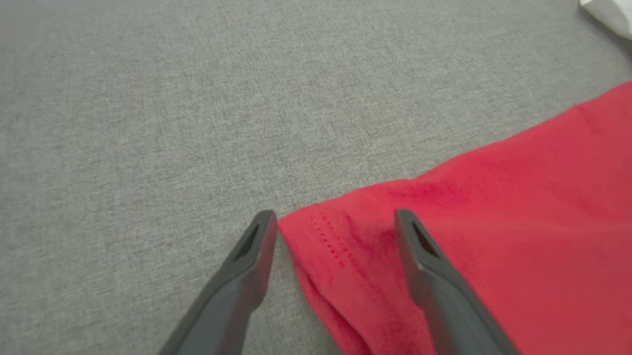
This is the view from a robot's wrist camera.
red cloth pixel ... (531,196)
